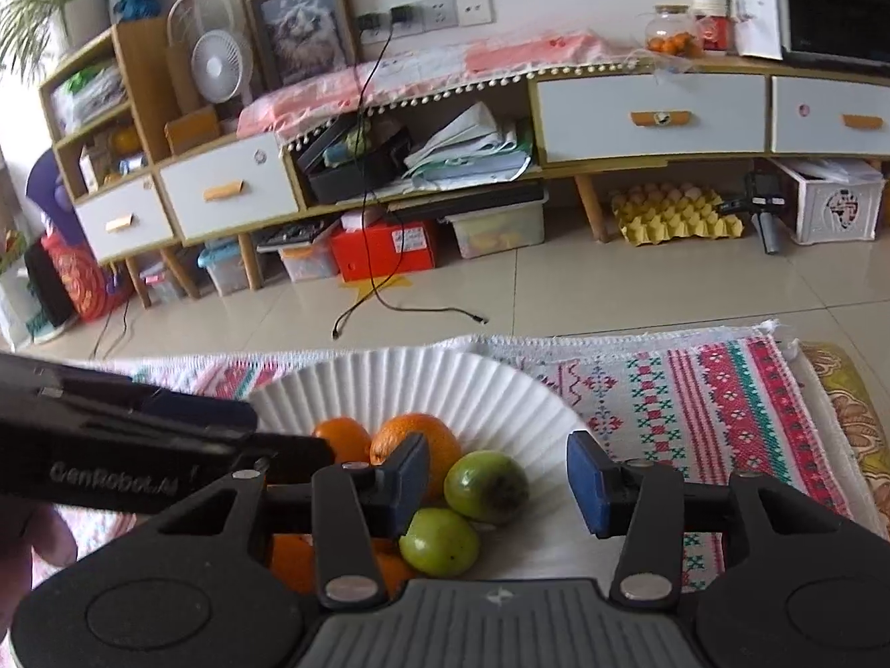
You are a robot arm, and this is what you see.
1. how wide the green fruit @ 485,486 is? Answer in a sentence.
It measures about 0.028 meters.
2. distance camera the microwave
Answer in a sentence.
The depth is 0.675 meters.
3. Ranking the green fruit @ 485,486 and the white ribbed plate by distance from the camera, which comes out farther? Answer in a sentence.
The white ribbed plate lies farther out.
